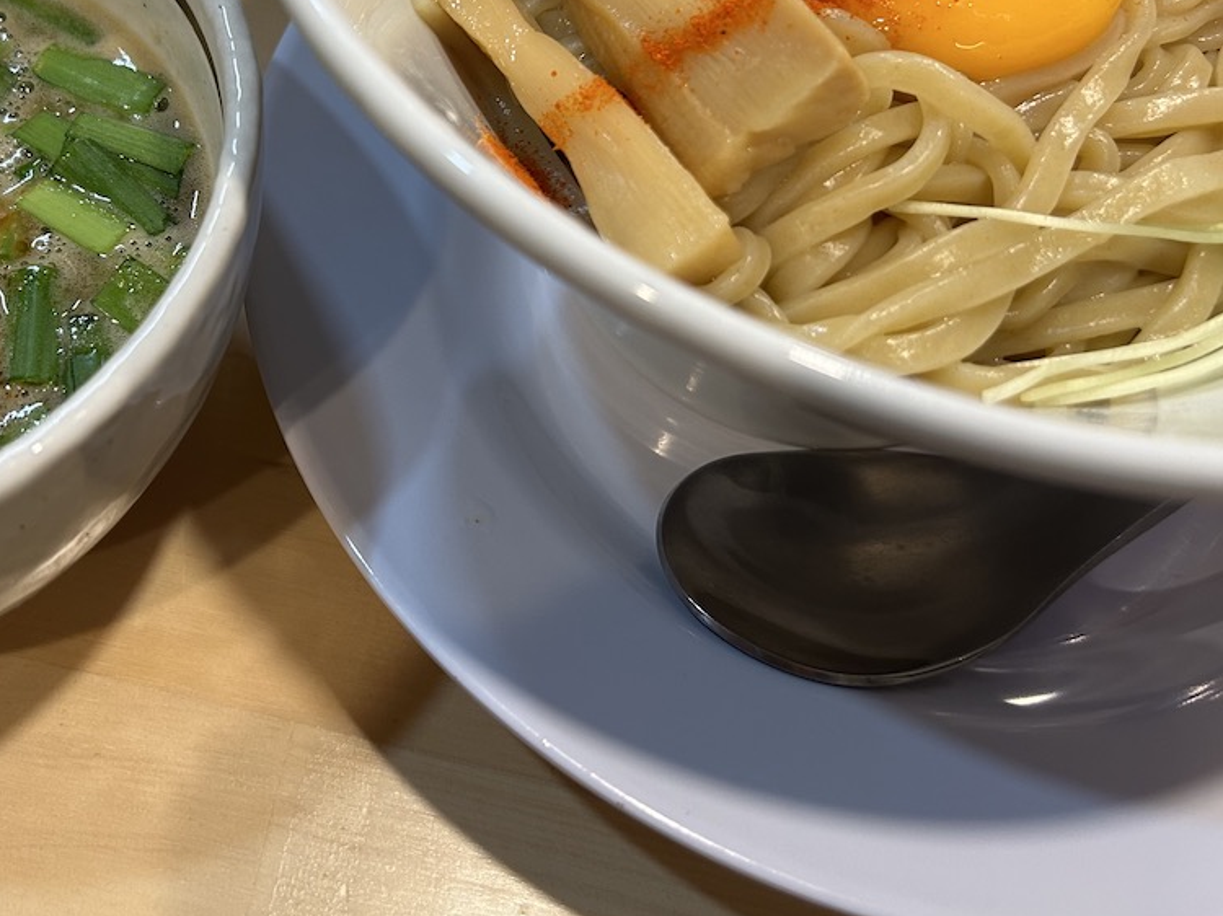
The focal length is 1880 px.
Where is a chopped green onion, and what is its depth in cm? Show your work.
Pixel: (98, 79)
Endpoints: (36, 59), (163, 95)
Size in the image = √((163 - 36)² + (95 - 59)²) = 132 px
Actual size ≈ 1.9 cm
Depth = focal length × actual size / size in the image = 1880 × 1.9 / 132 = 27.1 cm
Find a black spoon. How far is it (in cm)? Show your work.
Pixel: (879, 554)
Endpoints: (664, 563), (1173, 507)
Size in the image = √((1173 - 664)² + (563 - 507)²) = 512 px
Actual size ≈ 6.8 cm
Depth = focal length × actual size / size in the image = 1880 × 6.8 / 512 = 25.0 cm
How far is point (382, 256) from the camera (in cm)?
28.6
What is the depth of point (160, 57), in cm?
27.2
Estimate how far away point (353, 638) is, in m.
0.265
